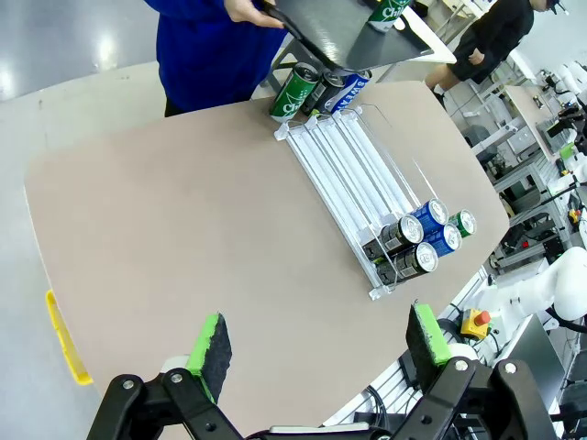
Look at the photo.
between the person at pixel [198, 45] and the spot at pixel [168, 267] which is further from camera the person at pixel [198, 45]
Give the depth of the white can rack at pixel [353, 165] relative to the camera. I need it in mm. 704 mm
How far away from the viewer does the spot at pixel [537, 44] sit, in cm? 265.6 cm
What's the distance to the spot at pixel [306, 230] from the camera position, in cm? 59.9 cm
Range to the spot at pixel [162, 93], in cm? 163.1 cm
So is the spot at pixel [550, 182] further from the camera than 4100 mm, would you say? no
